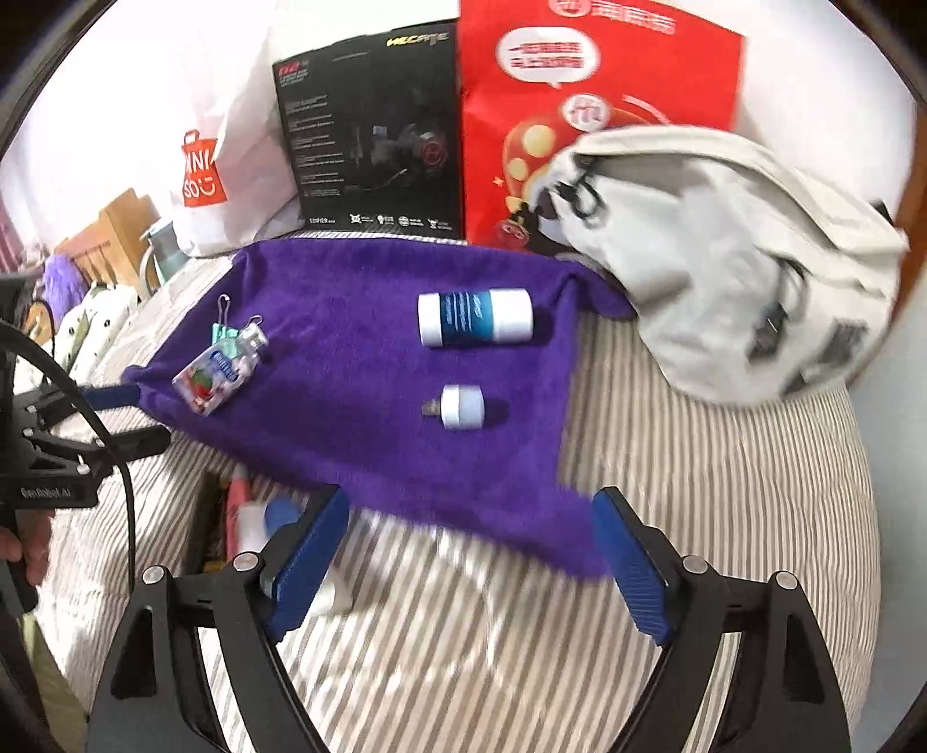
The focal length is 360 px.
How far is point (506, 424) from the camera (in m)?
0.214
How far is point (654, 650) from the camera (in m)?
0.132
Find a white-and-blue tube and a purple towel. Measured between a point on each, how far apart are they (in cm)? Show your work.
White-and-blue tube: pixel (474, 318), depth ≈ 23.0 cm
Purple towel: pixel (370, 324), depth ≈ 27.1 cm
Offset across the image ≈ 8.2 cm
Depth offset = 27.1 - 23.0 = 4.1 cm
Distance = √(offset across the image² + depth offset²) = √(8.2² + 4.1²) = 9.2 cm
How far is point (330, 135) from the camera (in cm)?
28.0
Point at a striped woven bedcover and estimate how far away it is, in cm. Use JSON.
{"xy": [695, 521], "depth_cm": 17.4}
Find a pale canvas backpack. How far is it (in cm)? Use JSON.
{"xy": [724, 260], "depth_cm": 14.8}
